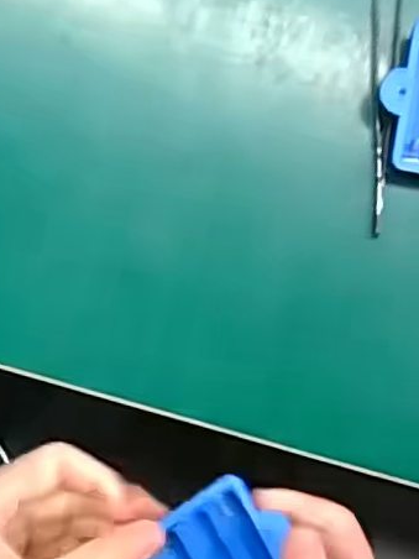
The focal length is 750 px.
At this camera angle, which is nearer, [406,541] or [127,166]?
[127,166]

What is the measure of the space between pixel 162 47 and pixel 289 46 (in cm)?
5.6

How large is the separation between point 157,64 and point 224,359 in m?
0.134

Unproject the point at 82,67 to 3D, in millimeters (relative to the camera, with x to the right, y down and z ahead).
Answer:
(-54, -91, 328)

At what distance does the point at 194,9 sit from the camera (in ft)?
1.077

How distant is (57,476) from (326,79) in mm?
208

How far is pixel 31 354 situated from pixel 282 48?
17.4 cm

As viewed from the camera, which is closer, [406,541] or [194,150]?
[194,150]

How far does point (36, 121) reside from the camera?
1.084 ft

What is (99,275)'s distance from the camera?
13.44 inches

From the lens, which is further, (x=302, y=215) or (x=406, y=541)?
(x=406, y=541)

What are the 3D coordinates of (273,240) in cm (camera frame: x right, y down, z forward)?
(2.9, -1.8, 33.9)

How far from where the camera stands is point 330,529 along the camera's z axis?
1.117 ft

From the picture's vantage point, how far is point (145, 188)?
1.108 ft

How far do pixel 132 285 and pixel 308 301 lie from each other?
0.080 meters

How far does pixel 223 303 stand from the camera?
345 mm

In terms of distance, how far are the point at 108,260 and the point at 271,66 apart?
0.112 m

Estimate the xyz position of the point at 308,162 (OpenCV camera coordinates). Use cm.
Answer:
(4.4, -5.2, 33.4)

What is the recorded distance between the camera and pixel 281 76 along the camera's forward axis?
33.0 cm

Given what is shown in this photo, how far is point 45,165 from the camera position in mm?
333

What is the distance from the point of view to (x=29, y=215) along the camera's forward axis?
335mm
